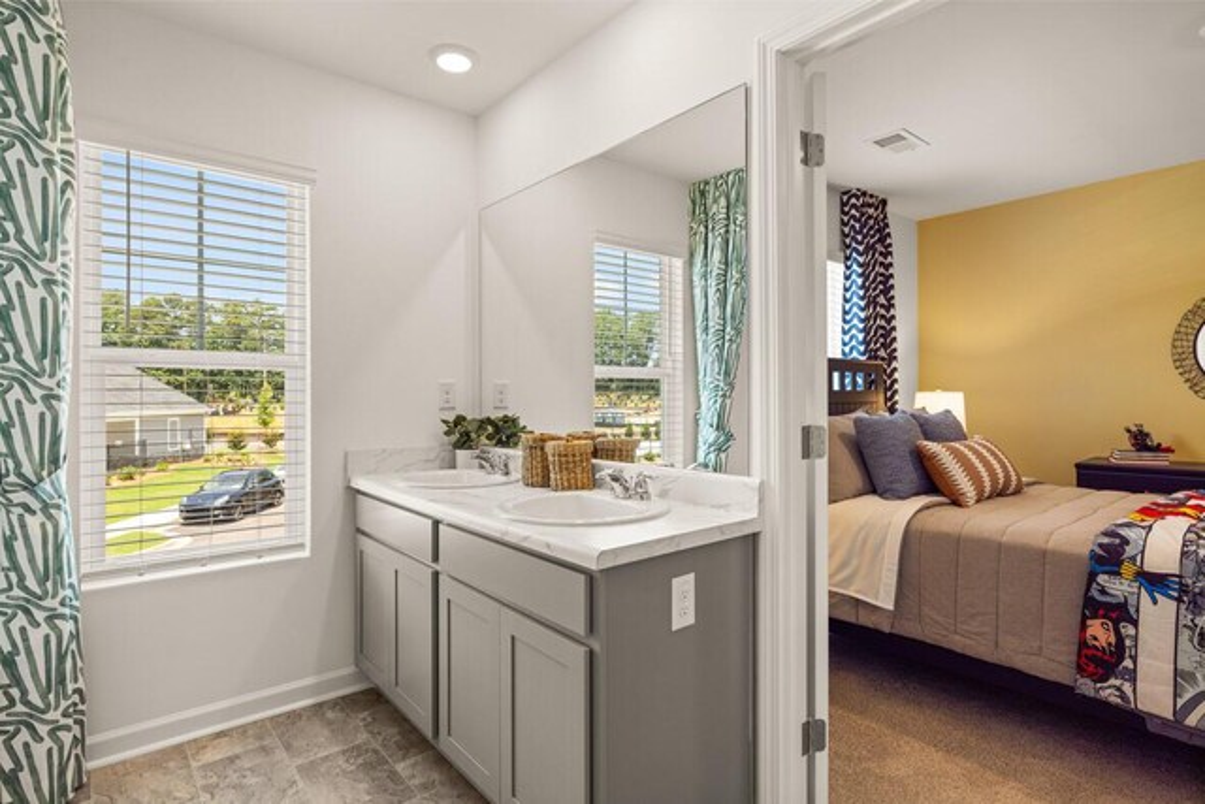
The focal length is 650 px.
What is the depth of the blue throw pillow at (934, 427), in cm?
352.9
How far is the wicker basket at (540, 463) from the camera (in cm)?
238.3
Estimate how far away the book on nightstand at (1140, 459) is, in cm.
401.6
